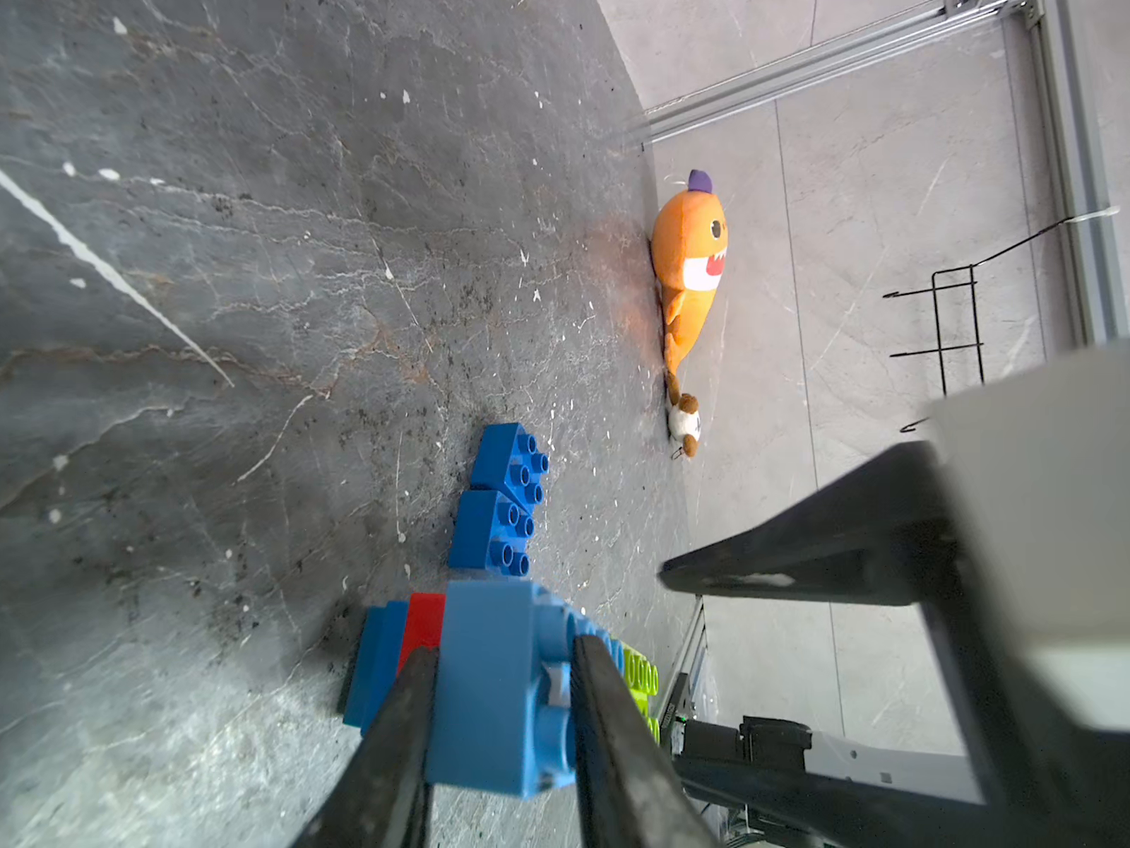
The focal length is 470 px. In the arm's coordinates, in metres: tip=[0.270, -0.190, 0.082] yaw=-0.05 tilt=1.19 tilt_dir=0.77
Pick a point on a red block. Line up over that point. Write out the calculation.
Red block: at (428, 605)
Where the gripper would land: (503, 674)
Gap right in the picture ~ 0.018 m, after correcting for the viewing angle (in raw pixels, the point is left of the landing spot)
Gap up in the picture ~ 0.010 m
Picture right, in the arm's axes = (cos(yaw), sin(yaw)) = (cos(-0.05), sin(-0.05)) = (0.999, -0.050)
Picture up, in the arm's axes = (-sin(yaw), cos(yaw)) = (0.050, 0.999)
Move = gap right * picture right + gap up * picture up = 0.018 * (0.999, -0.050) + 0.010 * (0.050, 0.999) = (0.018, 0.009) m
Target = tip + move = (0.270, -0.190) + (0.018, 0.009) = (0.288, -0.181) m
Length of the move = sqrt(0.018**2 + 0.009**2) = 0.02012 m
Lined up before the move (within 0.02 m)? 0.02012 >= 0.02, so no
